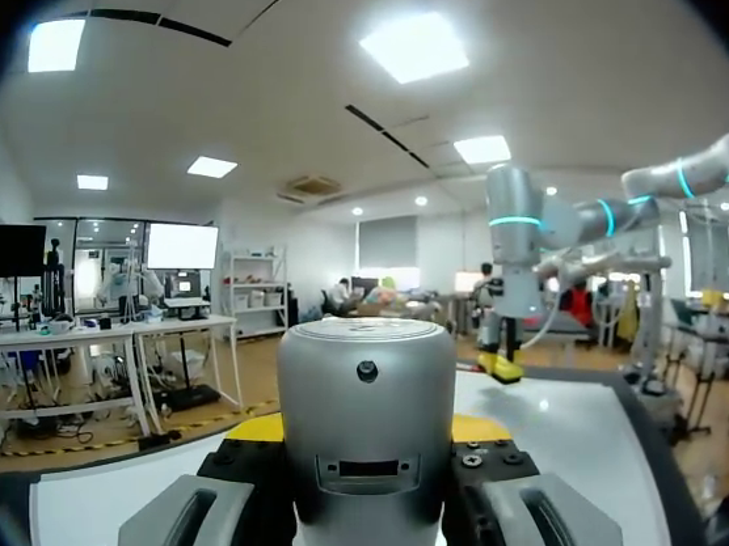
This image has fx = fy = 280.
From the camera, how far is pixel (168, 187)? about 3.62m
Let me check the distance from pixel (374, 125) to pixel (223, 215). about 3.32m
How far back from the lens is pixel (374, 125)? about 2.59m
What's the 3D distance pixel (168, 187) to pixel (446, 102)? about 4.24m
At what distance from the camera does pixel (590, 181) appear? about 2.92m
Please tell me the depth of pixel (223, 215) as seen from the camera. about 4.54m
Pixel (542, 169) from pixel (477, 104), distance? about 1.75m
